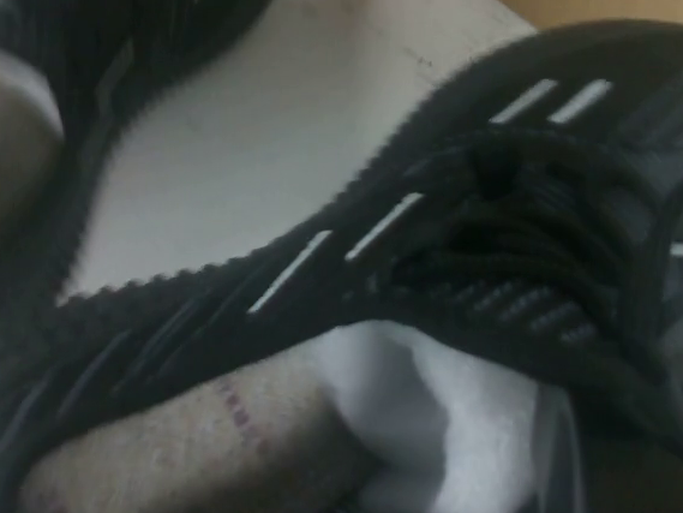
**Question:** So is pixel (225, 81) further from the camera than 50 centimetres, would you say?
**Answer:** No.

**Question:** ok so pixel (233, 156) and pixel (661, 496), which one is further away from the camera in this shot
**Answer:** pixel (233, 156)

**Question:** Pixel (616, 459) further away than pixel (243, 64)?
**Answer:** No.

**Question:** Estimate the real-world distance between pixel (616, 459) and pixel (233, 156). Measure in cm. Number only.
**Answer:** 32.1

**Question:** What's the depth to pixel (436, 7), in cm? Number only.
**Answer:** 41.1

